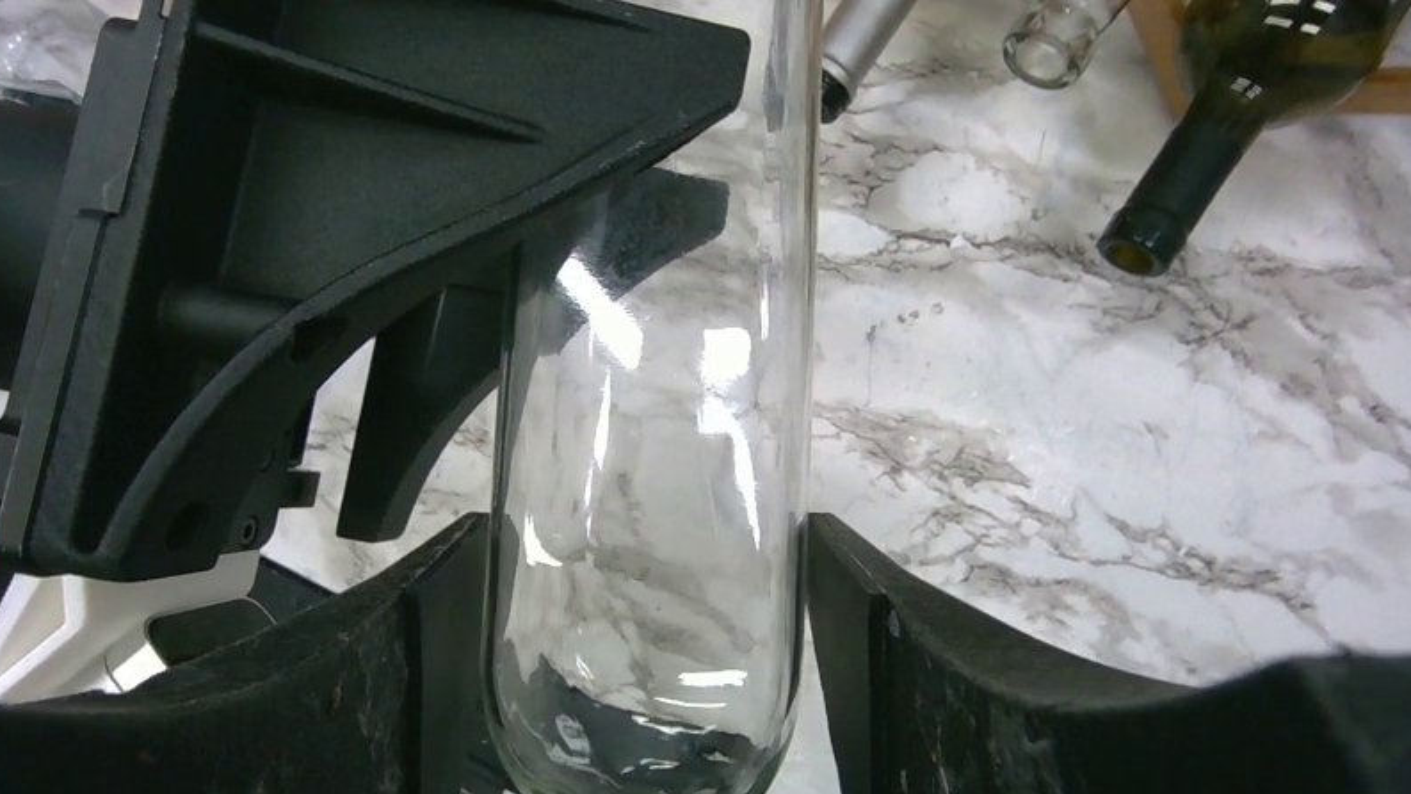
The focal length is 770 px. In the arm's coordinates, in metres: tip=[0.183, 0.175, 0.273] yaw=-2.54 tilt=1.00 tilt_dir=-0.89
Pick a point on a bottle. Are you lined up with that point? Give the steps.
Bottle: at (1276, 57)
Where the gripper would land if it went straight down: (653, 530)
Offset right in the picture: about 0.222 m
Offset up in the picture: about 0.180 m
Picture right, in the arm's axes = (cos(yaw), sin(yaw)) = (cos(-2.54), sin(-2.54)) = (-0.824, -0.566)
Picture up, in the arm's axes = (-sin(yaw), cos(yaw)) = (0.566, -0.824)
Move = offset right * picture right + offset up * picture up = 0.222 * (-0.824, -0.566) + 0.180 * (0.566, -0.824) = (-0.081, -0.274) m
Goal = tip + move = (0.183, 0.175) + (-0.081, -0.274) = (0.102, -0.099) m
Distance to move = sqrt((-0.081)^2 + (-0.274)^2) = 0.286 m
Lined up (within 0.02 m)? 0.286 >= 0.02, so no
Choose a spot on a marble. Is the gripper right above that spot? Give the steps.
Marble: at (1123, 449)
Where the gripper would land if it went straight down: (653, 530)
Offset right in the picture: about 0.194 m
Offset up in the picture: about 0.037 m
Picture right, in the arm's axes = (cos(yaw), sin(yaw)) = (cos(-2.54), sin(-2.54)) = (-0.824, -0.566)
Picture up, in the arm's axes = (-sin(yaw), cos(yaw)) = (0.566, -0.824)
Move = offset right * picture right + offset up * picture up = 0.194 * (-0.824, -0.566) + 0.037 * (0.566, -0.824) = (-0.139, -0.140) m
Goal = tip + move = (0.183, 0.175) + (-0.139, -0.140) = (0.044, 0.035) m
Distance to move = sqrt((-0.139)^2 + (-0.140)^2) = 0.197 m
Lined up (within 0.02 m)? 0.197 >= 0.02, so no
